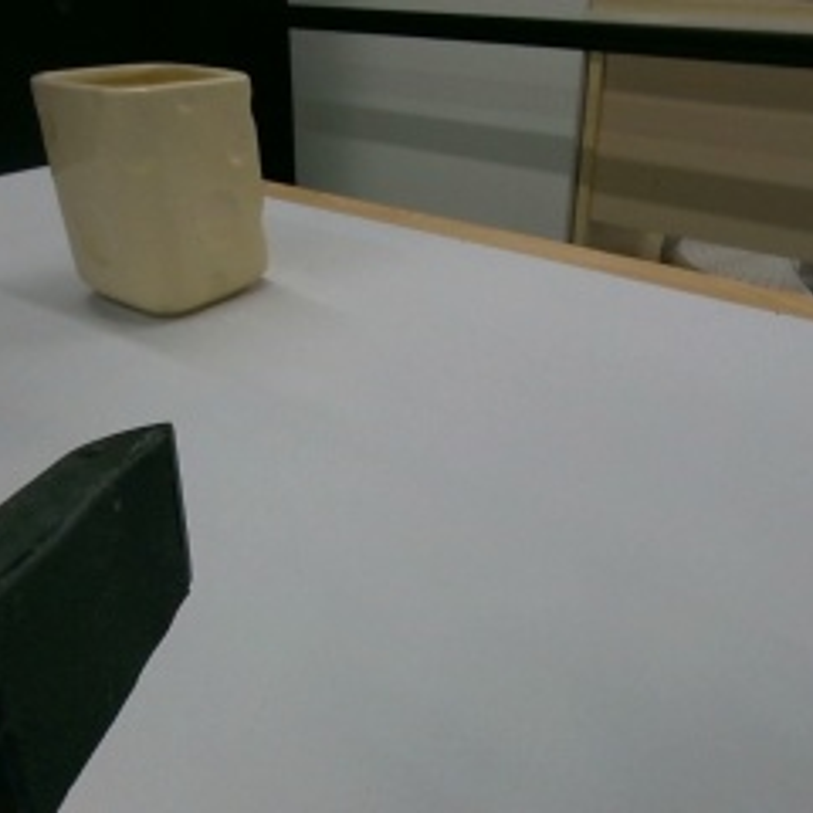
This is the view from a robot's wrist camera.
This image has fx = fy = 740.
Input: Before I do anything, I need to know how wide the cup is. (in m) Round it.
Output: 0.10 meters
